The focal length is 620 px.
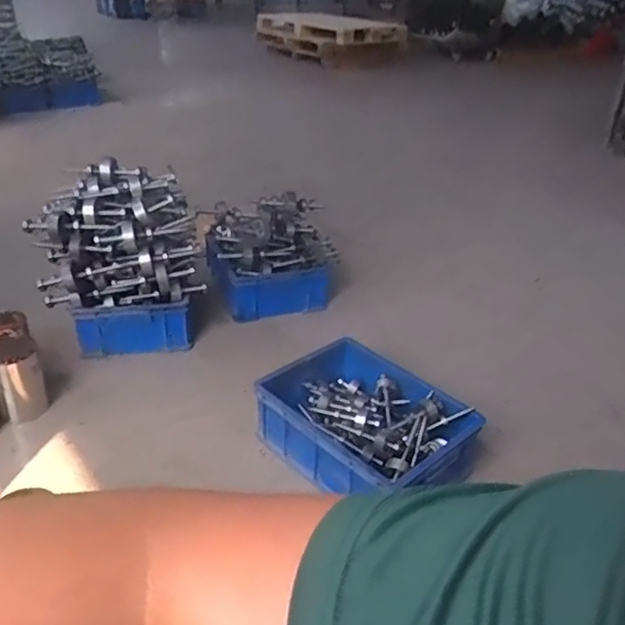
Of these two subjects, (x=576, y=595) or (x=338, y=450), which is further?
(x=338, y=450)

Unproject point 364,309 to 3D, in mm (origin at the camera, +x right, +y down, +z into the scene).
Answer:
(171, -10, 2026)

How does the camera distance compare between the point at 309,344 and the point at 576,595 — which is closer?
the point at 576,595

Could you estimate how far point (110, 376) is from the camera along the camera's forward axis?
149.9 cm

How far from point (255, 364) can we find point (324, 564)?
1419mm

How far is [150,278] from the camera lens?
60.66 inches

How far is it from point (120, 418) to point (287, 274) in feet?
2.119

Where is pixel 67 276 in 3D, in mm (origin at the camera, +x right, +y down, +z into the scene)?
(-590, -87, 1501)

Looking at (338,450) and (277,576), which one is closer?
(277,576)

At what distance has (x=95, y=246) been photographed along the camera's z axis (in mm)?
1506

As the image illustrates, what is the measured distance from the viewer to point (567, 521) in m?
0.218

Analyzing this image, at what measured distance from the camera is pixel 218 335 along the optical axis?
1.711 m

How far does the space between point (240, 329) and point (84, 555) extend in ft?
4.911

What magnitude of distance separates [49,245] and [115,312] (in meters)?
0.225

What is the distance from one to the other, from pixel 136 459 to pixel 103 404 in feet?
0.498

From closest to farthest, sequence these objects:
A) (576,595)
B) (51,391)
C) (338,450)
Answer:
1. (576,595)
2. (338,450)
3. (51,391)

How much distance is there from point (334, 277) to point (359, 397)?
0.622 m

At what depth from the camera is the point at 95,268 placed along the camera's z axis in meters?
1.553

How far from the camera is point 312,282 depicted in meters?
1.881

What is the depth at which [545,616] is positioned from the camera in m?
0.200

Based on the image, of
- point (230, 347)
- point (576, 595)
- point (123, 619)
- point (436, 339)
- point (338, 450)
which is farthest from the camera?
point (436, 339)

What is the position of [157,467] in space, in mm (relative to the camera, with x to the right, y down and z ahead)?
(-369, 369, 1475)

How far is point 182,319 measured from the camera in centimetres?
159.4
